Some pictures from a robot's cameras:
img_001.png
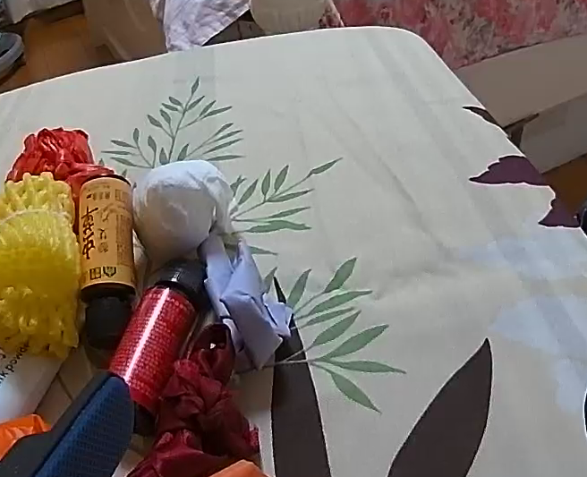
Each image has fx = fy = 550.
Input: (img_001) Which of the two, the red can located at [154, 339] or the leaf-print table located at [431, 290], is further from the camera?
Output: leaf-print table
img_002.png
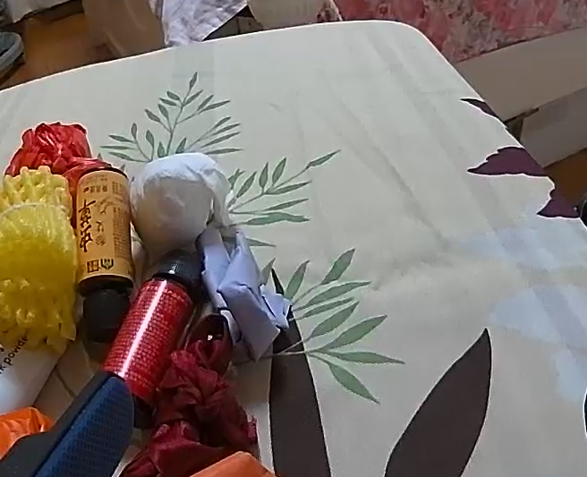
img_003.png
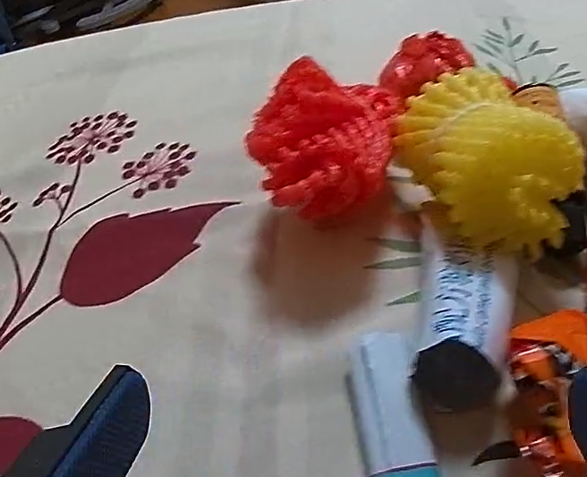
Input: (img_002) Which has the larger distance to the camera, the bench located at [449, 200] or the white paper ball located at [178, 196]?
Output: bench
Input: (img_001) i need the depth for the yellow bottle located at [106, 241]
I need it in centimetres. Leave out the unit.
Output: 21.6
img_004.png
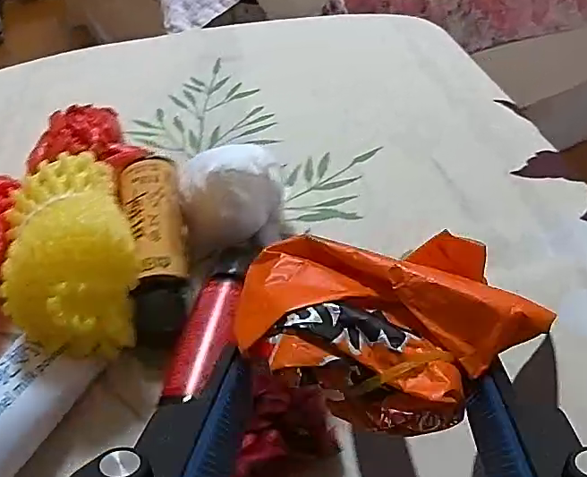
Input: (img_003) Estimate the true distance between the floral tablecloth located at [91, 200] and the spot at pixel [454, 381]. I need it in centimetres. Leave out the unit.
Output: 19.8
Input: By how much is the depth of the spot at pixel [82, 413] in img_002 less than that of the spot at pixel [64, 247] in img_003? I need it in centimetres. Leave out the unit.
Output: 14.7
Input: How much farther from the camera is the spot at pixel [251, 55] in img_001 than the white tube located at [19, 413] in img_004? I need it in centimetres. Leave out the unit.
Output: 26.1
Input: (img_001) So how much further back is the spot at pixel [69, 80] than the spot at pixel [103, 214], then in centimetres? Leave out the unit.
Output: 20.1
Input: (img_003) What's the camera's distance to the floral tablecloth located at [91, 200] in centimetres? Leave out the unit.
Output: 26.8
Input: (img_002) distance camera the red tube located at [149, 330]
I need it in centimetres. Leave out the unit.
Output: 19.2
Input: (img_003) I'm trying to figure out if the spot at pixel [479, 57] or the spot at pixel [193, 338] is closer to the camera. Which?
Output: spot at pixel [193, 338]
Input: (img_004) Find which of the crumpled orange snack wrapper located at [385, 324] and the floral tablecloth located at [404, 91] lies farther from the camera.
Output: floral tablecloth
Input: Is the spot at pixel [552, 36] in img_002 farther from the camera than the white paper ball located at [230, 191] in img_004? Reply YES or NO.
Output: YES
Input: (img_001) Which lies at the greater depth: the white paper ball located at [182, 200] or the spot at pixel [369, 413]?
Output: white paper ball located at [182, 200]
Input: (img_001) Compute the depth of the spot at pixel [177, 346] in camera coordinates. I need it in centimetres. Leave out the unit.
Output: 19.7
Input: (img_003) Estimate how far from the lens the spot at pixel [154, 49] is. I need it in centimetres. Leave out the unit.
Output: 39.4
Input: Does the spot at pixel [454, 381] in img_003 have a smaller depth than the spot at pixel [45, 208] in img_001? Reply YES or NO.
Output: YES
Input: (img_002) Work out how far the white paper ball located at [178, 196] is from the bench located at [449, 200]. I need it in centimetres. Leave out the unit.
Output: 13.0
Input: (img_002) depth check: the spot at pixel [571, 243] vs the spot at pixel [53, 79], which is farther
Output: spot at pixel [53, 79]
